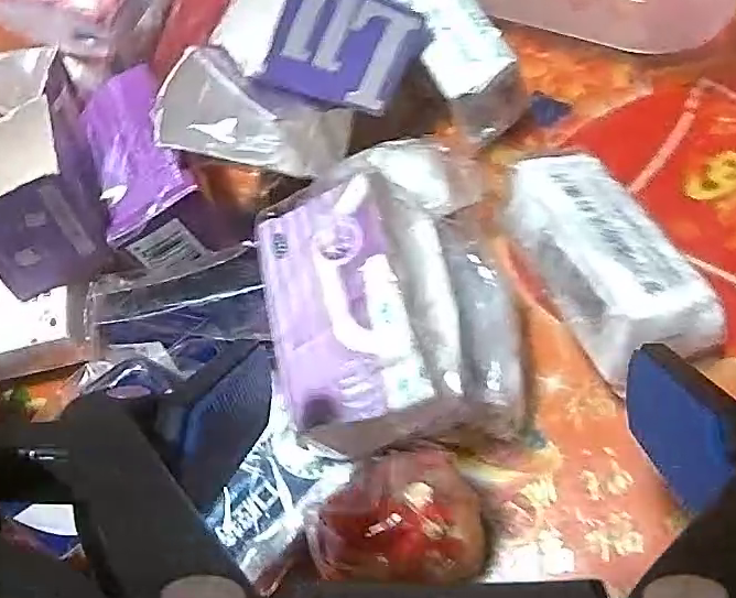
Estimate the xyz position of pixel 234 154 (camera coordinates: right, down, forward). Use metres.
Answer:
(-0.040, -0.042, 0.237)

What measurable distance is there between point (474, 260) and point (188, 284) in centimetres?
8.7

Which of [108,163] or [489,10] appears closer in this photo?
[108,163]

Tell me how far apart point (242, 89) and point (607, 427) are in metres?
0.15

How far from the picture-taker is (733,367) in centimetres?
23.2

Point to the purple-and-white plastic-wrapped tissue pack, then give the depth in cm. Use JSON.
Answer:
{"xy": [366, 304], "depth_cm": 19.5}

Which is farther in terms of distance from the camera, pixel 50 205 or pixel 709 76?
pixel 709 76

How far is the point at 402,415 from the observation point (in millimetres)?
187

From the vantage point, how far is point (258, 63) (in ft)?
0.76

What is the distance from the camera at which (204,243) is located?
0.871ft

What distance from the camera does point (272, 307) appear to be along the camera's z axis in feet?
0.68

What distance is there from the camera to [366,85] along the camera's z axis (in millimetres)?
256

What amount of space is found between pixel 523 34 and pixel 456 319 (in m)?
0.15

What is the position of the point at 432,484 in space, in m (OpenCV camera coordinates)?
(0.015, 0.045, 0.194)

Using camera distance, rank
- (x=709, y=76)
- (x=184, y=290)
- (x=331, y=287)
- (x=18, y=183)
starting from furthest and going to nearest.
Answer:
1. (x=709, y=76)
2. (x=184, y=290)
3. (x=18, y=183)
4. (x=331, y=287)

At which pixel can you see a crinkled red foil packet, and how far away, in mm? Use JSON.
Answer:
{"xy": [397, 528], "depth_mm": 190}

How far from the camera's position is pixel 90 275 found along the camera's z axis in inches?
10.31

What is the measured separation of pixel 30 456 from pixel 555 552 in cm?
17.2

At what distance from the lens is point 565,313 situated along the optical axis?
23.6cm
